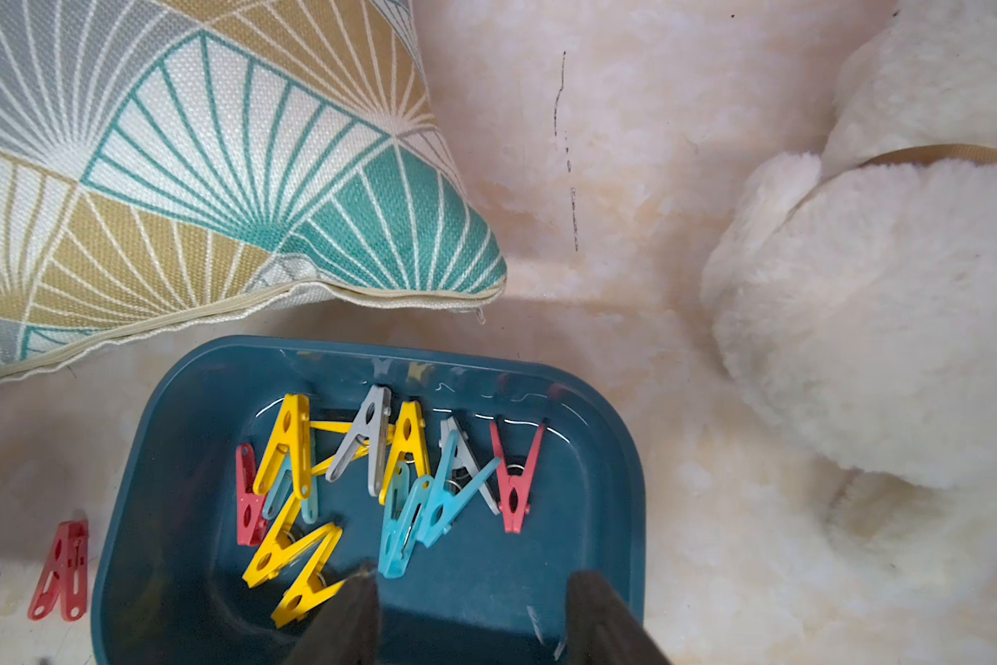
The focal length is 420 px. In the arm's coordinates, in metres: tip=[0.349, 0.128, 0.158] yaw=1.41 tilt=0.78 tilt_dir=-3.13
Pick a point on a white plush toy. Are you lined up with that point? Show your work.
White plush toy: pixel (881, 290)
Spot straight below the gripper: (513, 551)
Error right in the image ≈ 0.132 m
Error up in the image ≈ 0.086 m
Image right, in the arm's axes = (cos(yaw), sin(yaw)) = (cos(1.41), sin(1.41)) = (0.160, 0.987)
Image up, in the arm's axes = (-sin(yaw), cos(yaw)) = (-0.987, 0.160)
Move = error right × image right + error up × image up = 0.132 × (0.160, 0.987) + 0.086 × (-0.987, 0.160) = (-0.064, 0.144) m
Goal = tip + move = (0.349, 0.128) + (-0.064, 0.144) = (0.285, 0.272) m
Length of the move = √((-0.064)² + 0.144²) = 0.158 m
Lined up (within 0.02 m)? 0.158 ≥ 0.02, so no
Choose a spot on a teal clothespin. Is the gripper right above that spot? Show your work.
Teal clothespin: pixel (444, 506)
Spot straight below the gripper: (513, 551)
Error right in the image ≈ -0.034 m
Error up in the image ≈ 0.022 m
Image right, in the arm's axes = (cos(yaw), sin(yaw)) = (cos(1.41), sin(1.41)) = (0.160, 0.987)
Image up, in the arm's axes = (-sin(yaw), cos(yaw)) = (-0.987, 0.160)
Move = error right × image right + error up × image up = -0.034 × (0.160, 0.987) + 0.022 × (-0.987, 0.160) = (-0.027, -0.030) m
Goal = tip + move = (0.349, 0.128) + (-0.027, -0.030) = (0.322, 0.098) m
Length of the move = √((-0.027)² + (-0.030)²) = 0.040 m
Lined up (within 0.02 m)? 0.040 ≥ 0.02, so no
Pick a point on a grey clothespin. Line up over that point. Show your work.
Grey clothespin: pixel (465, 461)
Spot straight below the gripper: (513, 551)
Error right in the image ≈ -0.025 m
Error up in the image ≈ 0.044 m
Image right, in the arm's axes = (cos(yaw), sin(yaw)) = (cos(1.41), sin(1.41)) = (0.160, 0.987)
Image up, in the arm's axes = (-sin(yaw), cos(yaw)) = (-0.987, 0.160)
Move = error right × image right + error up × image up = -0.025 × (0.160, 0.987) + 0.044 × (-0.987, 0.160) = (-0.047, -0.018) m
Goal = tip + move = (0.349, 0.128) + (-0.047, -0.018) = (0.302, 0.110) m
Length of the move = √((-0.047)² + (-0.018)²) = 0.050 m
Lined up before moving (within 0.02 m)? 0.050 ≥ 0.02, so no
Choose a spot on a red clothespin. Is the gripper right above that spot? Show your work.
Red clothespin: pixel (65, 568)
Spot straight below the gripper: (513, 551)
Error right in the image ≈ -0.295 m
Error up in the image ≈ -0.016 m
Image right, in the arm's axes = (cos(yaw), sin(yaw)) = (cos(1.41), sin(1.41)) = (0.160, 0.987)
Image up, in the arm's axes = (-sin(yaw), cos(yaw)) = (-0.987, 0.160)
Move = error right × image right + error up × image up = -0.295 × (0.160, 0.987) + (-0.016) × (-0.987, 0.160) = (-0.031, -0.294) m
Goal = tip + move = (0.349, 0.128) + (-0.031, -0.294) = (0.318, -0.166) m
Length of the move = √((-0.031)² + (-0.294)²) = 0.296 m
Lined up (within 0.02 m)? 0.296 ≥ 0.02, so no
